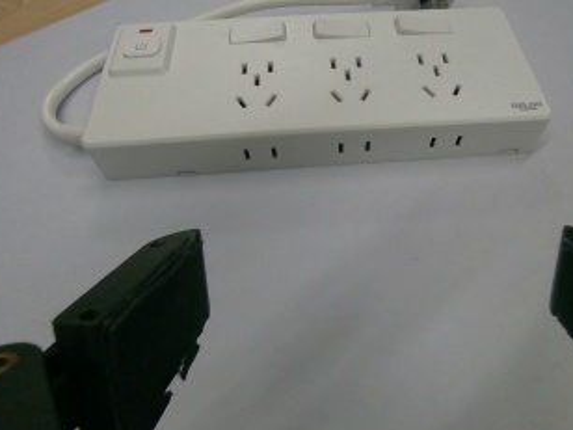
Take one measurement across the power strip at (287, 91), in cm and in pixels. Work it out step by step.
Physical span ≈ 21.2 cm
Edges: (93, 103), (535, 77)
Span in the image = √((535 − 93)² + (103 − 77)²) = 443 px
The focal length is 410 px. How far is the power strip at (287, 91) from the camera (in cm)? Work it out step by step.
Depth = focal length × physical span ÷ span in the image = 410 × 21.2 ÷ 443 = 19.6 cm
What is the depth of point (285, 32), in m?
0.211
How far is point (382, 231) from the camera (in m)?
0.183
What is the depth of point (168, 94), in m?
0.190
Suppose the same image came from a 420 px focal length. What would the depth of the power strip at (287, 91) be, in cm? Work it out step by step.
Depth = focal length × physical span ÷ span in the image = 420 × 21.2 ÷ 443 = 20.1 cm
